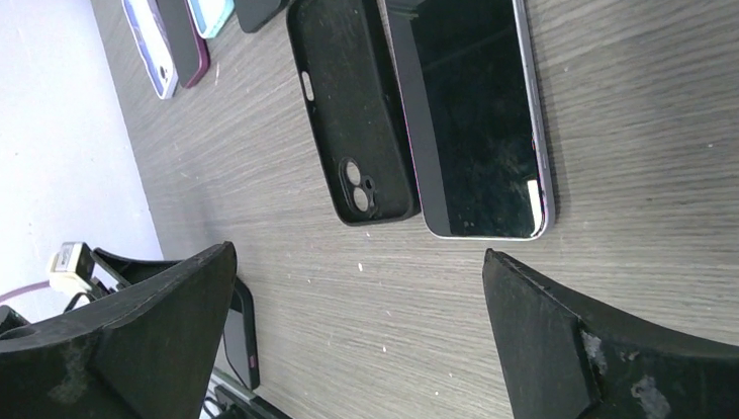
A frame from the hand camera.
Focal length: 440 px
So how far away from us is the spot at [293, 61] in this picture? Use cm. It's roughly 31.2 cm from the lens.
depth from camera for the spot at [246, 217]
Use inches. Depth: 17.5 in.
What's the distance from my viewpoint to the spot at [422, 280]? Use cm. The depth is 26.7 cm.
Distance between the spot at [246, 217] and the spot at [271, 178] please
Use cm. I get 8.1 cm.
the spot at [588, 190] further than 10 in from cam no
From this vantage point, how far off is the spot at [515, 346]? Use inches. 4.7 in, roughly.
